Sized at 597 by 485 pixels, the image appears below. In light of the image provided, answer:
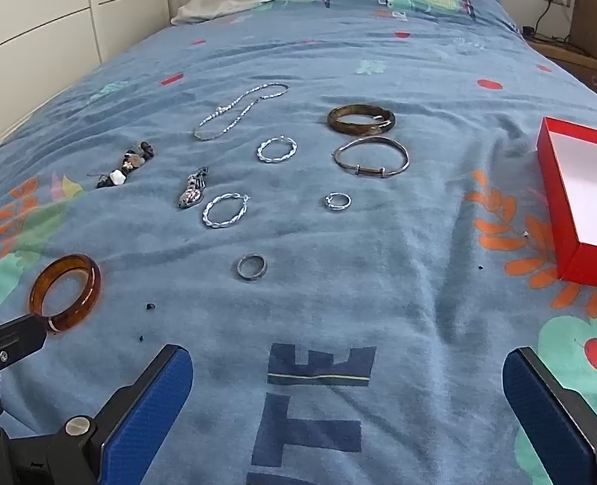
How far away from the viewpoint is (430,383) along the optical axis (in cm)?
17.7

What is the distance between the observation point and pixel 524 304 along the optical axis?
0.20 metres

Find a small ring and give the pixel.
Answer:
(252, 267)

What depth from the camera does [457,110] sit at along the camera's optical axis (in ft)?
1.35

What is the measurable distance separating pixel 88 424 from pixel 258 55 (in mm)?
715

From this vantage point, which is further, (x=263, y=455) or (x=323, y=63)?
(x=323, y=63)

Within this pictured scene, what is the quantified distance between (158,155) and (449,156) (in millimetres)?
314

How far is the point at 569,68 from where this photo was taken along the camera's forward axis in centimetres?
118.1

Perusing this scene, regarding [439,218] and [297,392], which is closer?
[297,392]

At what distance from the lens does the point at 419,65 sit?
0.57m

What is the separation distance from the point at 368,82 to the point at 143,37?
172.4cm

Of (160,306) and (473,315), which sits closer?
(473,315)

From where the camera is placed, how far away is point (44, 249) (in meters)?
0.30

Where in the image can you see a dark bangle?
(361, 118)

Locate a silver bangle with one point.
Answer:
[371,156]

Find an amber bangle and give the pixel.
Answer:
[65,284]

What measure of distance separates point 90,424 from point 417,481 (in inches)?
5.87

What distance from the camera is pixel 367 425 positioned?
168mm

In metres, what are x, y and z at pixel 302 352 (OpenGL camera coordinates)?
(0.002, -0.062, -0.203)

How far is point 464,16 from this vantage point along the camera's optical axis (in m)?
1.06

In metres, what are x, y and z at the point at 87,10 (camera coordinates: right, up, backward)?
(-0.965, 0.988, -1.168)
